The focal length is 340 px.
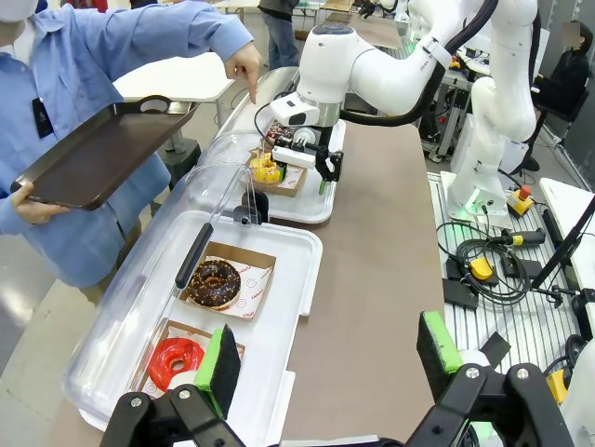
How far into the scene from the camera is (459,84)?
2029mm

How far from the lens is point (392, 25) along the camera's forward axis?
2.406 m

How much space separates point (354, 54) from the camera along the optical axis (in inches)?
19.78

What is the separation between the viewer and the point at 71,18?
0.435m

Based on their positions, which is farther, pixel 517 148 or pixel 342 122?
pixel 517 148

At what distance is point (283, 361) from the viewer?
47.7cm

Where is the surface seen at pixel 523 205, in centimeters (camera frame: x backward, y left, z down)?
(-93.8, -75.2, -7.5)

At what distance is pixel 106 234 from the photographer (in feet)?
1.924

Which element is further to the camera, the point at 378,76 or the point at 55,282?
the point at 55,282

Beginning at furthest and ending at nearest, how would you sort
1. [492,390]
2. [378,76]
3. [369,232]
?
[369,232], [378,76], [492,390]

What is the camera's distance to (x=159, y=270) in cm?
41.3

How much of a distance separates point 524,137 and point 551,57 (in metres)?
3.321

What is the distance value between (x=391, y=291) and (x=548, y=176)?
10.251 feet

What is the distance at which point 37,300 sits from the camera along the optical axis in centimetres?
141.7

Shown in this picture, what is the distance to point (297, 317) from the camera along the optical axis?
523 millimetres

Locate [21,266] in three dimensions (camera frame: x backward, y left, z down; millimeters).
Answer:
(-1550, 1669, 235)

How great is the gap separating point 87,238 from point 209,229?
0.314 metres

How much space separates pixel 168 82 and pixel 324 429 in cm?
135.2

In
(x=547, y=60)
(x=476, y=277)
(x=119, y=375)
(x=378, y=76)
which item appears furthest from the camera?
(x=547, y=60)

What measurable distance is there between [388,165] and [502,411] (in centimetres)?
83.6

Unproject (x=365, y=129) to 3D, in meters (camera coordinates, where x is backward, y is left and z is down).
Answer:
(-0.991, -0.213, -0.301)

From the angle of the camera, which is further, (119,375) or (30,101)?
(30,101)

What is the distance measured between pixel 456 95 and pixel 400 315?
226.1cm
